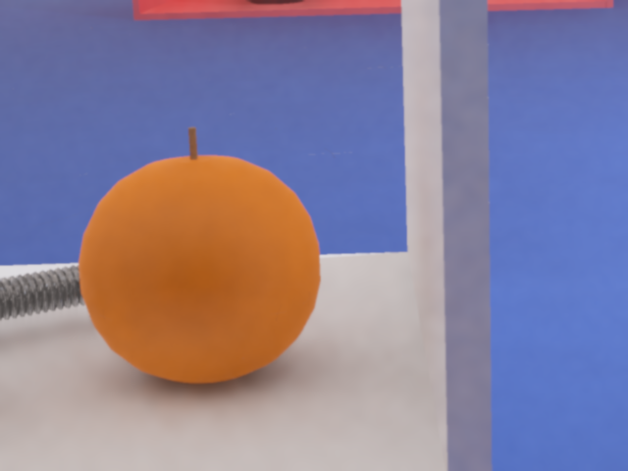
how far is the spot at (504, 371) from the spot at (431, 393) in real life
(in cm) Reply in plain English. Approximately 5.9 cm.
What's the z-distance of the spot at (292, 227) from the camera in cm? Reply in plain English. Its depth is about 44.3 cm.
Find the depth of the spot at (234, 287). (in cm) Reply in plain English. It's 42.6 cm away.
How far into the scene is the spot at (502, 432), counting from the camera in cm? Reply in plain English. It's 44.3 cm away.
